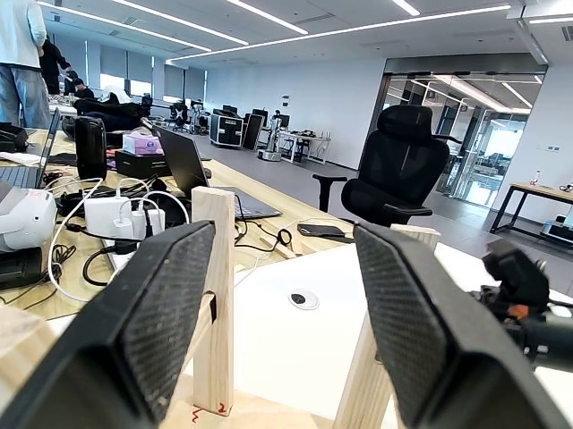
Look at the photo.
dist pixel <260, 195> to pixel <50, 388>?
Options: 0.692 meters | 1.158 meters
1.158 meters

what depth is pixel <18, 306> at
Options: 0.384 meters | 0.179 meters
0.384 meters

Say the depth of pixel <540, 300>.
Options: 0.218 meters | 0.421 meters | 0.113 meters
0.218 meters

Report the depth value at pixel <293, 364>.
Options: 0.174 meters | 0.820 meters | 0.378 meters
0.378 meters

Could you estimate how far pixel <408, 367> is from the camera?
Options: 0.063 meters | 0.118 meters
0.063 meters

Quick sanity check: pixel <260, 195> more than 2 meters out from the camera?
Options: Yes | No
No

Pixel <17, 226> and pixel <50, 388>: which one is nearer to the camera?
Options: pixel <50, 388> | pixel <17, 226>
pixel <50, 388>

